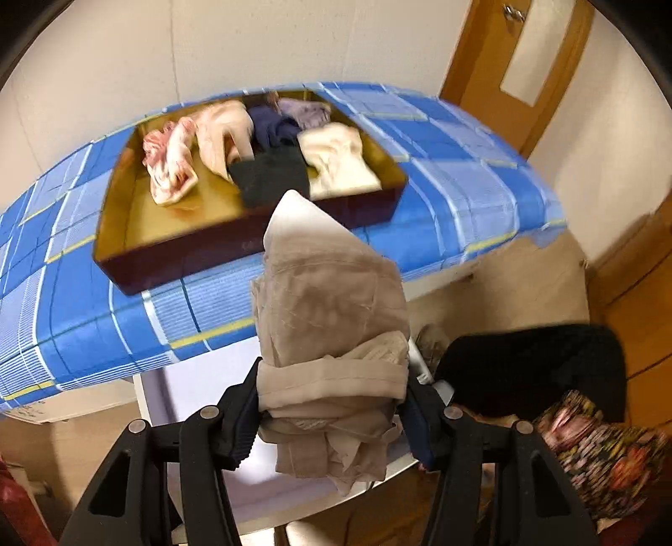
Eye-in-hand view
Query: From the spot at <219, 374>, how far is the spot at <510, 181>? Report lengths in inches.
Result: Straight line: 27.2 in.
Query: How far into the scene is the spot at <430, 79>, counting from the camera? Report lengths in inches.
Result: About 22.9 in from the camera.
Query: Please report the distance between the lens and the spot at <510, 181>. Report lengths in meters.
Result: It's roughly 0.394 m from the lens.
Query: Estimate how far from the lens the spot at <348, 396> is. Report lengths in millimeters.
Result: 83 mm, roughly.
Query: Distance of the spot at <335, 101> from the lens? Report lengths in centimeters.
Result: Around 44.2 cm.
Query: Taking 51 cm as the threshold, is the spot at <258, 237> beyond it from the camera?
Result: No
